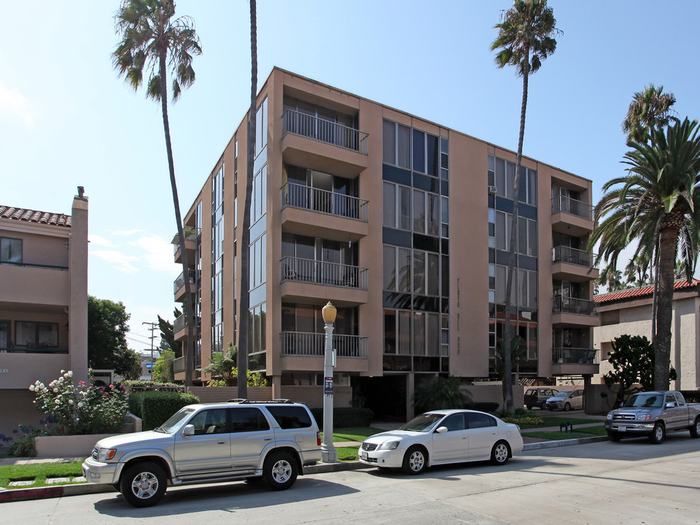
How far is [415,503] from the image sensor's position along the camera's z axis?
10206 mm

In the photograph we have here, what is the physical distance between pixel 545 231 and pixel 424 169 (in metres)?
8.82

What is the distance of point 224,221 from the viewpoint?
101 feet

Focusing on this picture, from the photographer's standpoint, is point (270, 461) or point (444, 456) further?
point (444, 456)

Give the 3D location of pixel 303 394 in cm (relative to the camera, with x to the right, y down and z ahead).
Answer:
(-177, 503, 2270)

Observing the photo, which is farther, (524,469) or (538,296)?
(538,296)

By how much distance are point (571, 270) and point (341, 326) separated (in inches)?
560

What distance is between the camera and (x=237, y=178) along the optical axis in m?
29.0

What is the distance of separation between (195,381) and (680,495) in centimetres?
3019

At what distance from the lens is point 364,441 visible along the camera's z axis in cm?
1404

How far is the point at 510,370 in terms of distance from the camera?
2500cm

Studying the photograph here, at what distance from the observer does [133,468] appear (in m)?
10.2

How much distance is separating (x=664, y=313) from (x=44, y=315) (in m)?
26.6

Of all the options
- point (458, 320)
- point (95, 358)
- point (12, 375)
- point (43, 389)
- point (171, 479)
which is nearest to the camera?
point (171, 479)

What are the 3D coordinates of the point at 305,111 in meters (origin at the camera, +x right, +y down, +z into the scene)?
(-1.82, -6.23, 24.57)

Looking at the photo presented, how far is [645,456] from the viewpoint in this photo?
16325mm

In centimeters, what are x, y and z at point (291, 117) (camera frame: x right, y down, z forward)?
(-228, -564, 2316)

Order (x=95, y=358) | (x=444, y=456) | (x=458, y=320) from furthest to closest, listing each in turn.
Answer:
1. (x=95, y=358)
2. (x=458, y=320)
3. (x=444, y=456)

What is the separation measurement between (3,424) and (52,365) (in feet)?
10.6

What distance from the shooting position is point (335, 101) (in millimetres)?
24438

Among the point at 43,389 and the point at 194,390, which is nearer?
the point at 43,389

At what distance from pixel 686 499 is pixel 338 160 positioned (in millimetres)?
16848

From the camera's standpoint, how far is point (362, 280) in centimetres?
2401
